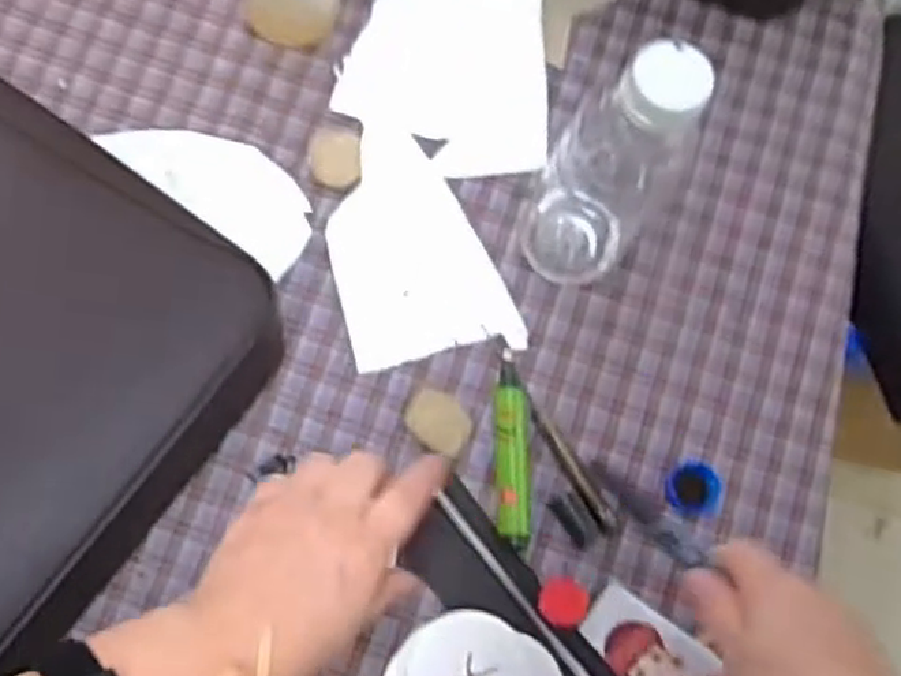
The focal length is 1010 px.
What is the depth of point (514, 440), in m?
0.592
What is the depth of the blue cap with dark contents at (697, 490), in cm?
60.5
